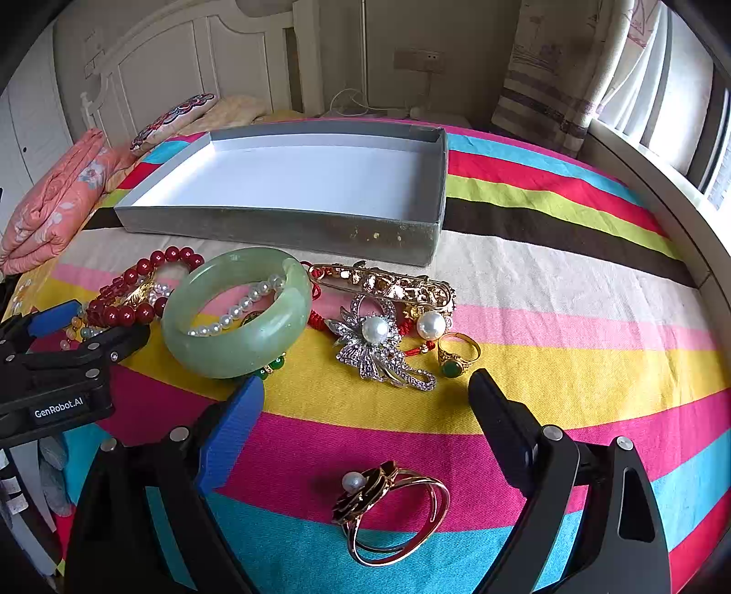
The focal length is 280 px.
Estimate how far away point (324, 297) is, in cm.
14.7
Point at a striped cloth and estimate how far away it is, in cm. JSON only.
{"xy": [580, 304], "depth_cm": 14.3}
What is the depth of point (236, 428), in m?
0.08
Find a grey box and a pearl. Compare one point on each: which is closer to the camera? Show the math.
Grey box: at (333, 186), depth: about 21.3 cm
Pearl: at (430, 324), depth: about 12.5 cm
Depths: 12.5 < 21.3
Answer: pearl
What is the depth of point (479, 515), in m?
0.08
